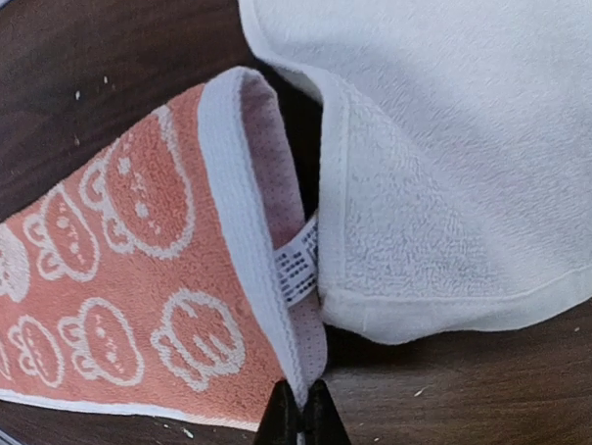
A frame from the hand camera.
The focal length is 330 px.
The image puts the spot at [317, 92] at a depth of 10.8cm.
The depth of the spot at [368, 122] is 10.0cm.
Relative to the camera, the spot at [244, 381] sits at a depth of 11.2cm.
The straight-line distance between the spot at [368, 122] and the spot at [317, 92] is 2.1cm.
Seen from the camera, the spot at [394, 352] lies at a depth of 12.2cm.
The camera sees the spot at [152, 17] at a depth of 12.8cm.
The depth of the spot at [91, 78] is 13.8cm.
